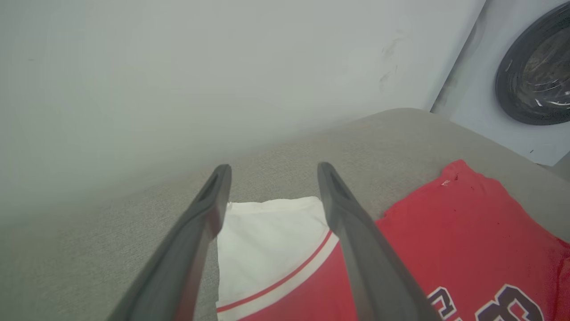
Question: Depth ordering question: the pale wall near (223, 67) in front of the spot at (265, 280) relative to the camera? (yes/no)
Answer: No.

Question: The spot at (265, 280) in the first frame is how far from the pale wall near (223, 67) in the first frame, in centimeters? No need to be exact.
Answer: 39 cm.

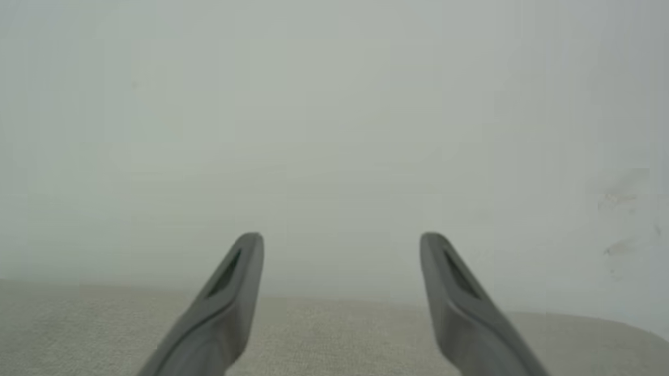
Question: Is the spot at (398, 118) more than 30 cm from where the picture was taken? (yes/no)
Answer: Yes.

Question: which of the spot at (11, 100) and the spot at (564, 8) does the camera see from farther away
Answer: The spot at (11, 100).

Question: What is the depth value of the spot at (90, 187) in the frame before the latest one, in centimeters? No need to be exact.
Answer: 42 cm.

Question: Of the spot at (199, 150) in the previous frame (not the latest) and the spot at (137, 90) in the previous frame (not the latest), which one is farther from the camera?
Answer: The spot at (199, 150) in the previous frame (not the latest).

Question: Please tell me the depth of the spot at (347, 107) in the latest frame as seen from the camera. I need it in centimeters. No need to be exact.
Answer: 58 cm.

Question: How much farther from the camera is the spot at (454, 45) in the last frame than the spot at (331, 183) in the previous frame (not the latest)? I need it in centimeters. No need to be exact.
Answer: 45 cm.

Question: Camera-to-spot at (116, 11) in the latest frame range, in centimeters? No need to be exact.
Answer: 59 cm.

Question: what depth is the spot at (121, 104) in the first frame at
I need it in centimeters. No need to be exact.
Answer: 38 cm.

